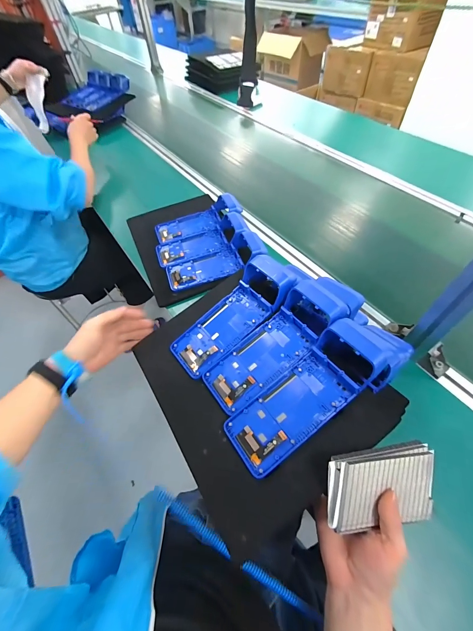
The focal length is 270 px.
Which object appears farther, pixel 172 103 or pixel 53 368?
pixel 172 103

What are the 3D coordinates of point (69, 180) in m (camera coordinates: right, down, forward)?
(-0.456, -0.367, 0.742)

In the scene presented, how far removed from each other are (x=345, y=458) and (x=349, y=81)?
217.2 centimetres

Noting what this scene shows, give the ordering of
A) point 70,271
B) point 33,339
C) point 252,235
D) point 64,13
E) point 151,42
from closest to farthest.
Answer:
1. point 252,235
2. point 70,271
3. point 64,13
4. point 151,42
5. point 33,339

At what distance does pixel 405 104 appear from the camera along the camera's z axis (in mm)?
1492

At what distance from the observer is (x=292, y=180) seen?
3.929ft

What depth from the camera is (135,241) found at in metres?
0.729

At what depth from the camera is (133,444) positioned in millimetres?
1100

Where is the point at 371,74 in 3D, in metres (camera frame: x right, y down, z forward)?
(0.768, -1.371, 1.547)

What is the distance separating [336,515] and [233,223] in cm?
57.4

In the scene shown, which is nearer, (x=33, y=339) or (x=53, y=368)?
(x=53, y=368)

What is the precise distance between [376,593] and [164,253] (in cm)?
66.6

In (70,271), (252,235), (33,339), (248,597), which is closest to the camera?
(248,597)

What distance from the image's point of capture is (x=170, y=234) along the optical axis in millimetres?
717

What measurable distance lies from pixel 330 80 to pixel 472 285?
2061 mm

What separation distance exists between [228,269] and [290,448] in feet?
1.331

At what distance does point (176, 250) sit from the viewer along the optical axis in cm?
68.1

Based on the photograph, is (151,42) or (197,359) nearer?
(197,359)

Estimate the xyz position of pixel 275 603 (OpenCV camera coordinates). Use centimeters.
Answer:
(5.3, 39.1, 36.9)

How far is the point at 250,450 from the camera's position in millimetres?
341

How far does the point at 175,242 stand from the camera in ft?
2.280

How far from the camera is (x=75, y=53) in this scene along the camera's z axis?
1509mm

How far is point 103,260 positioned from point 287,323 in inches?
53.30
